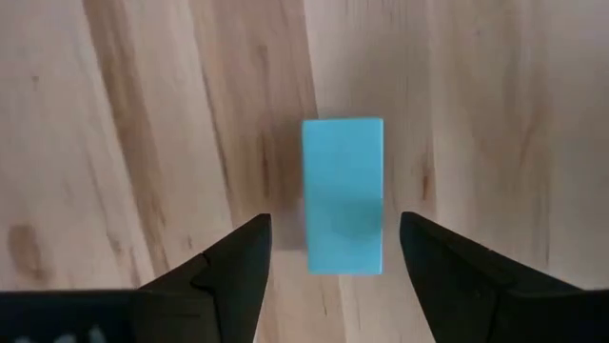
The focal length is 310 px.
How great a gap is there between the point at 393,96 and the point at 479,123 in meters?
0.04

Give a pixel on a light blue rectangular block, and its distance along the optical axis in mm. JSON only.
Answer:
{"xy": [343, 194], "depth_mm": 116}

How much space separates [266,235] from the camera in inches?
3.79

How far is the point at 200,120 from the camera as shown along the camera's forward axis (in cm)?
12.8

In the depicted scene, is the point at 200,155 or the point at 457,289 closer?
the point at 457,289

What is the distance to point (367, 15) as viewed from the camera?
4.49 inches

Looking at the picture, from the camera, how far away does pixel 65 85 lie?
130mm

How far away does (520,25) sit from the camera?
4.34 inches

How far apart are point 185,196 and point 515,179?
0.456 ft

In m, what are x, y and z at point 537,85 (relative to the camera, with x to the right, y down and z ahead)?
(0.085, -0.033, 0.114)

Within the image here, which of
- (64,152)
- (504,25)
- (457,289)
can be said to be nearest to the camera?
(457,289)

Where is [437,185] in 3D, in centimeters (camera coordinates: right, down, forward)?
(5.2, 0.5, 12.6)

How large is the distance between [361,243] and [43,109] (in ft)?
0.48

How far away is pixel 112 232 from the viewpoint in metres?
0.14

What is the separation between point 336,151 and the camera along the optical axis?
11.3 centimetres

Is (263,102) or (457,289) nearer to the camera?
(457,289)

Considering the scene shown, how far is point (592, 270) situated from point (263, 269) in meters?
0.14

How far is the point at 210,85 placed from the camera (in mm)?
125
